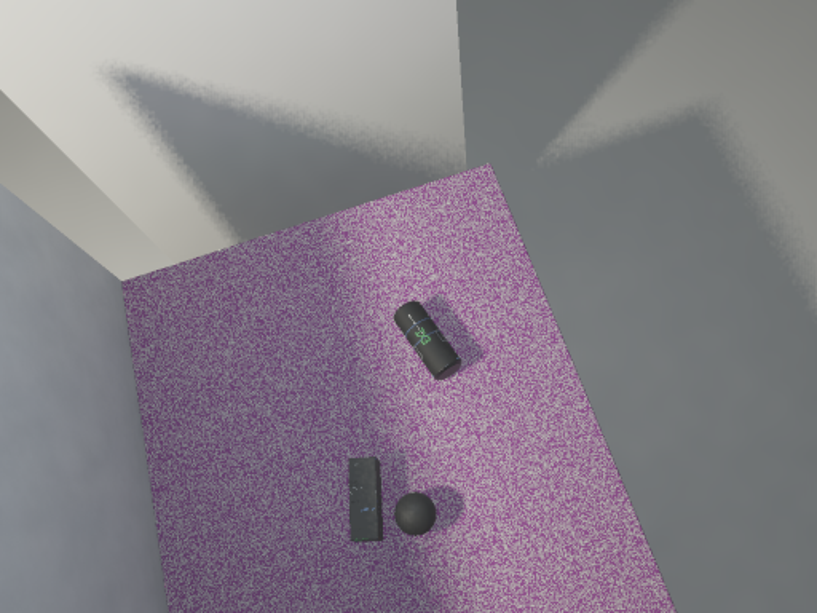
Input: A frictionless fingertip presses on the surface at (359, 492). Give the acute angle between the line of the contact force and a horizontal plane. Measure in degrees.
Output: 90
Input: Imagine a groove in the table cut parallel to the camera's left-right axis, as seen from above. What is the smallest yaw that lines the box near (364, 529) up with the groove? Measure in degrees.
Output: 87
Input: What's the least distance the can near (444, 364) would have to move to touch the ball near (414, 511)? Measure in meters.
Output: 0.179
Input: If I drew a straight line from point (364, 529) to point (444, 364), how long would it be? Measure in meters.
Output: 0.275
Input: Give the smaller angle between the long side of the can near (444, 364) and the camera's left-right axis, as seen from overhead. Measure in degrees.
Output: 57
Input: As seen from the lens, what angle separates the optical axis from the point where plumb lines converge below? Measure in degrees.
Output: 23
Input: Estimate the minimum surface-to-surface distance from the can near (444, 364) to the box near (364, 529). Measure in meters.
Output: 0.155
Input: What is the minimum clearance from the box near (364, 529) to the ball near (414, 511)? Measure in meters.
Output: 0.023
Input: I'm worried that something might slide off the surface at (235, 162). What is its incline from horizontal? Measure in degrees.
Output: 90
